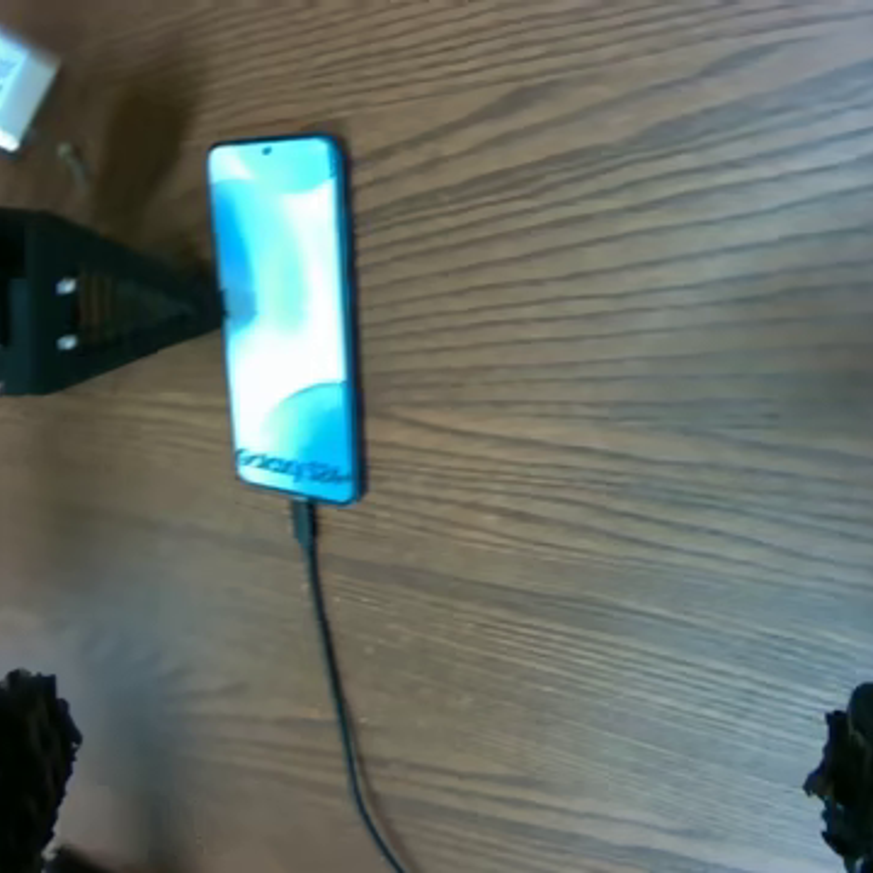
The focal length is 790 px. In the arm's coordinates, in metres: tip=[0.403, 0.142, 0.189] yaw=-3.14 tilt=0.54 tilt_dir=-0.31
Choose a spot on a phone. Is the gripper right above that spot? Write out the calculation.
Phone: at (277, 178)
Going straight down, the gripper lands at: (760, 402)
Offset right in the image: about -0.196 m
Offset up in the image: about 0.073 m
Image right, in the arm's axes = (cos(yaw), sin(yaw)) = (cos(-3.14), sin(-3.14)) = (-1.000, -0.002)
Image up, in the arm's axes = (-sin(yaw), cos(yaw)) = (0.002, -1.000)
Move = offset right * image right + offset up * image up = -0.196 * (-1.000, -0.002) + 0.073 * (0.002, -1.000) = (0.196, -0.073) m
Target = tip + move = (0.403, 0.142) + (0.196, -0.073) = (0.599, 0.069) m
Length of the move = sqrt(0.196^2 + (-0.073)^2) = 0.209 m
Lined up (within 0.02 m)? 0.209 >= 0.02, so no
